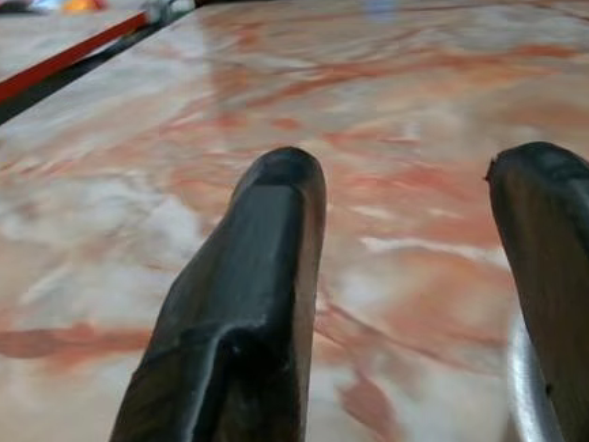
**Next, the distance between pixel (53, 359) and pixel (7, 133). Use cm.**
29.6

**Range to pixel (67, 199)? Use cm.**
33.9

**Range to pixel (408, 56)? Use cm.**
51.3

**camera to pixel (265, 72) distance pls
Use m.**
0.521

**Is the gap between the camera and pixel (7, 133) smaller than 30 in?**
Yes.

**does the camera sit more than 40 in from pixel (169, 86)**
No.

